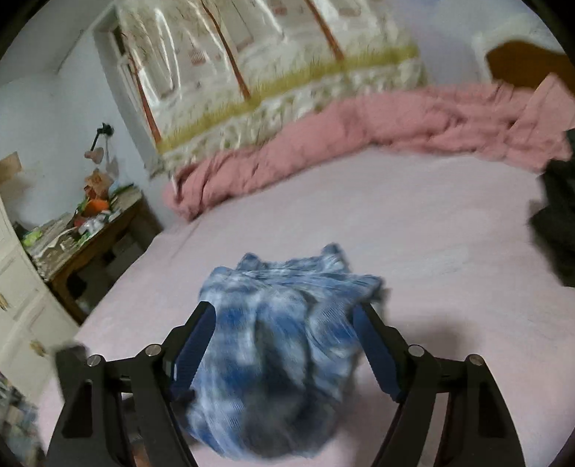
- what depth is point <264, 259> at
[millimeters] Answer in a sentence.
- Measured from the camera, point <264, 259> is 429 mm away.
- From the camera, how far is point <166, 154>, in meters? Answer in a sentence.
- Point <166, 154> appears at a camera distance of 1.059 m.
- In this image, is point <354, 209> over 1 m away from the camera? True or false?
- False.
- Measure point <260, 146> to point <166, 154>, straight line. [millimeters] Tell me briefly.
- Straight-line distance, point <260, 146> to point <166, 154>: 523 mm.
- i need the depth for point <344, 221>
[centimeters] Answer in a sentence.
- Seen from the camera, point <344, 221> lies at a depth of 42.7 cm.
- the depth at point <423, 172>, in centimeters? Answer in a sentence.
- From the lens, point <423, 172> is about 45.5 cm away.
